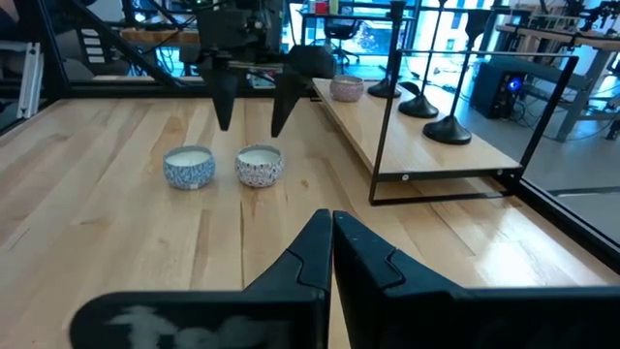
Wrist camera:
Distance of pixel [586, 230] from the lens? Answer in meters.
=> 0.341m.
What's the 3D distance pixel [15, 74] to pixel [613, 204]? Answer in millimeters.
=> Straight line: 2982mm.
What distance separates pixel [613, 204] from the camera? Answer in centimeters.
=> I'd say 205.6cm.
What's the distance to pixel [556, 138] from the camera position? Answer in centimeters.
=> Maybe 299.7cm.
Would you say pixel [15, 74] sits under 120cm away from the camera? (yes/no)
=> yes
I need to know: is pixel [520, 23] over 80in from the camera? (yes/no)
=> yes
